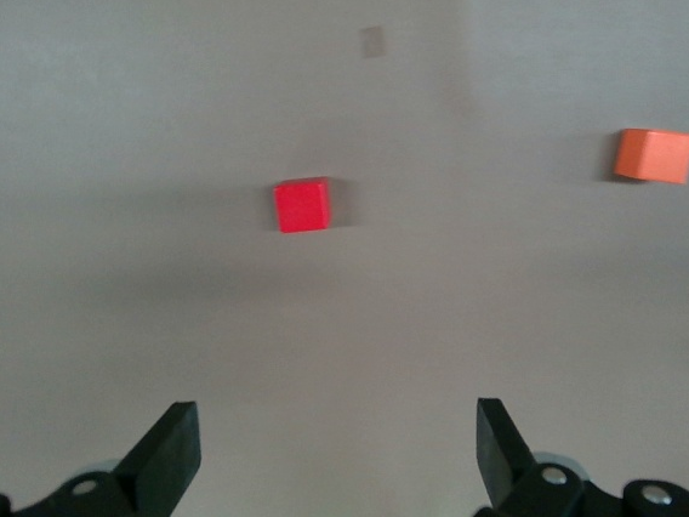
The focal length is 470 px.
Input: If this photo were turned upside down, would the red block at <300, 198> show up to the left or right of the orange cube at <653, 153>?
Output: Right
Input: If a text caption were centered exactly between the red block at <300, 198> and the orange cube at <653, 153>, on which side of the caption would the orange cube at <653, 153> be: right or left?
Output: Right
